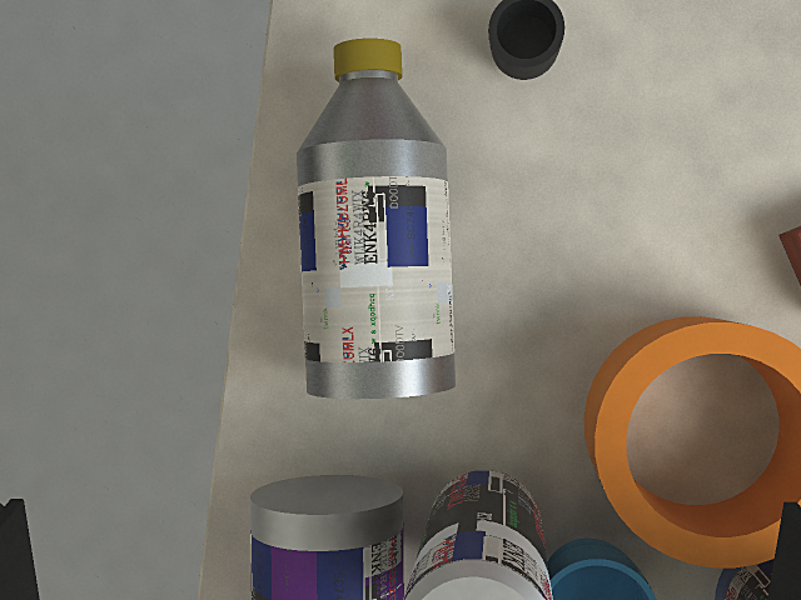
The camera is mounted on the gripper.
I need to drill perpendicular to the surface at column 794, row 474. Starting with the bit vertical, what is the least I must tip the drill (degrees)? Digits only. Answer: 90
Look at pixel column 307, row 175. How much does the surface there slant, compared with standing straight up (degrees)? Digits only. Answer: 40
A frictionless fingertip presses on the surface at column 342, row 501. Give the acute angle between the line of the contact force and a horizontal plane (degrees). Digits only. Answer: 0
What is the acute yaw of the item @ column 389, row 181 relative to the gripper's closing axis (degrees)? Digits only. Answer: 87
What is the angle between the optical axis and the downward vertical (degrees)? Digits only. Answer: 7
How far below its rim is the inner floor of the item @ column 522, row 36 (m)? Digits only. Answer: 0.02
